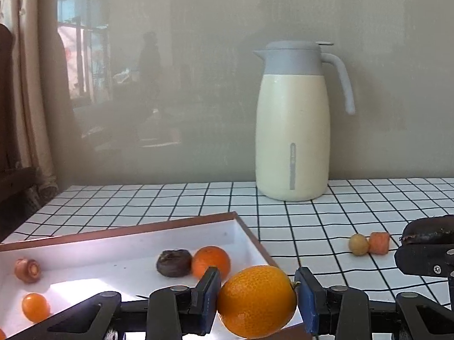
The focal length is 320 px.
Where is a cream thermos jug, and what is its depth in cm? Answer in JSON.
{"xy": [293, 111], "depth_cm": 49.5}
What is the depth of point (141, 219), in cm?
49.2
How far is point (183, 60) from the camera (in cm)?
58.6
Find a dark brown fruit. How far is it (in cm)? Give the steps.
Pixel: (174, 262)
Edge pixels: (174, 250), (174, 277)
Size in pixels = 277 - 250 = 27 px
Actual size ≈ 3.0 cm
Depth = focal length * actual size / size in pixels = 320 * 3.0 / 27 = 35.6 cm
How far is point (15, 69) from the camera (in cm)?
51.3
